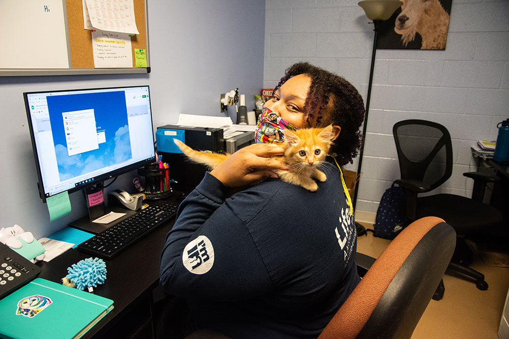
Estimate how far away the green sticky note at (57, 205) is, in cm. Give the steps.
Opposite edges: (48, 209), (70, 202)
Actual span ≈ 8.9 cm
Span in the image = sqrt((70 - 48)^2 + (209 - 202)^2) = 23 px
Focal length ≈ 320 px
Depth = focal length * actual span / span in the image = 320 * 8.9 / 23 = 123.8 cm
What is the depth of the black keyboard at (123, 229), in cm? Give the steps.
Opposite edges: (89, 254), (177, 205)
Actual span ≈ 39.3 cm
Span in the image = sqrt((177 - 89)^2 + (254 - 205)^2) = 101 px
Depth = focal length * actual span / span in the image = 320 * 39.3 / 101 = 124.5 cm
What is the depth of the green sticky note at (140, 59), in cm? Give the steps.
Opposite edges: (140, 48), (141, 67)
Actual span ≈ 9.9 cm
Span in the image = sqrt((141 - 140)^2 + (67 - 48)^2) = 19 px
Depth = focal length * actual span / span in the image = 320 * 9.9 / 19 = 166.7 cm
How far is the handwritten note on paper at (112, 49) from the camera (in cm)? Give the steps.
Opposite edges: (92, 49), (131, 49)
Actual span ≈ 18.4 cm
Span in the image = 131 - 92 = 39 px
Depth = focal length * actual span / span in the image = 320 * 18.4 / 39 = 151.0 cm
